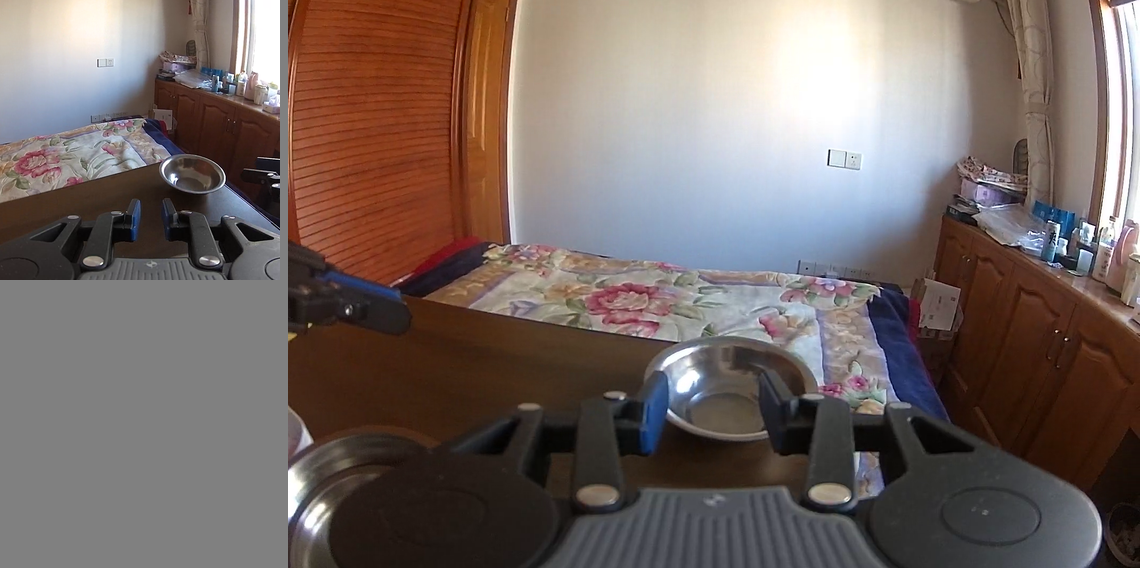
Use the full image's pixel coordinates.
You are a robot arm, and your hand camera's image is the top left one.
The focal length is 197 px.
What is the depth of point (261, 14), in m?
1.214
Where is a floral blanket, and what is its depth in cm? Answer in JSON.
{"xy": [45, 160], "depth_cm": 91.2}
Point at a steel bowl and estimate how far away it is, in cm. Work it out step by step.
Location: (192, 173)
Opposite edges: (159, 167), (225, 181)
Apparent span = √((225 − 159)² + (181 − 167)²) = 67 px
Real span ≈ 13.0 cm
Depth = focal length × real span / apparent span = 197 × 13.0 / 67 = 38.2 cm
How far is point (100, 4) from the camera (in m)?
1.405
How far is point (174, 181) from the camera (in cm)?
39.0
